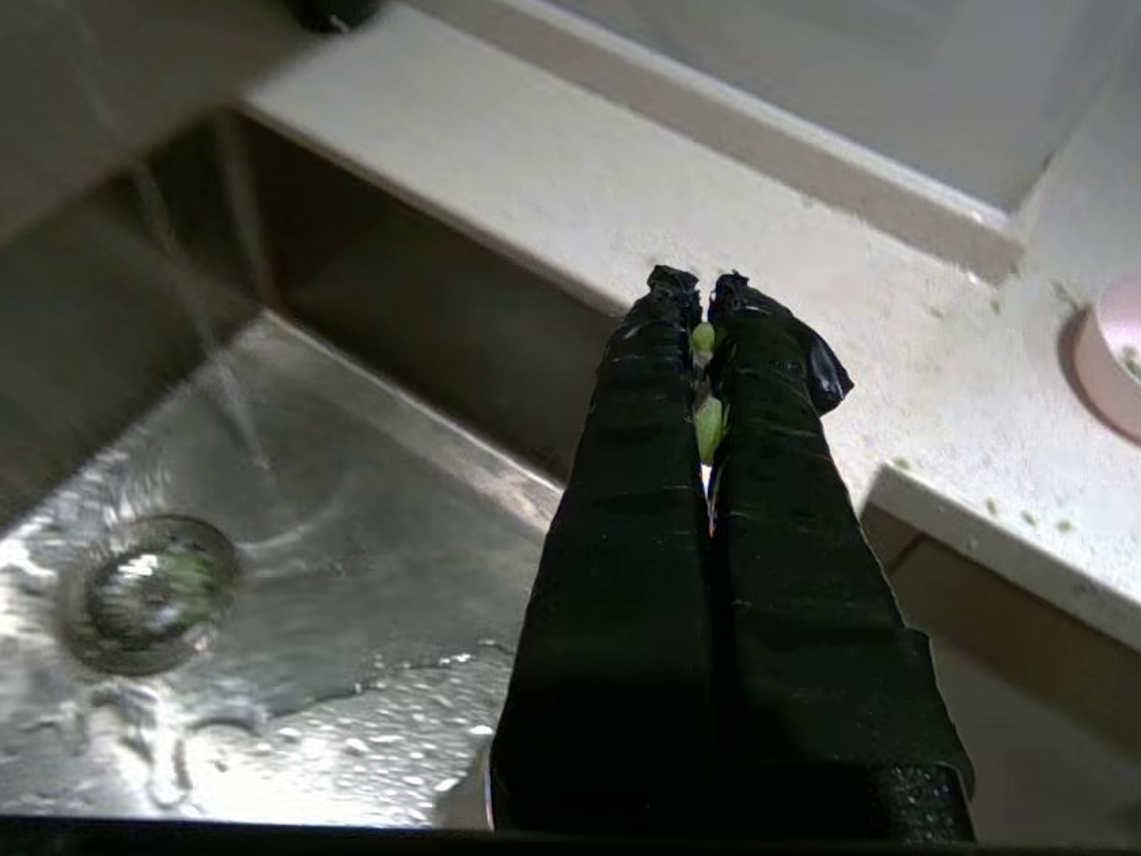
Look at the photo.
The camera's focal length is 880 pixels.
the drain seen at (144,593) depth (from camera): 60.0 cm.
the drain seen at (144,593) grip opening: 11.0 cm.
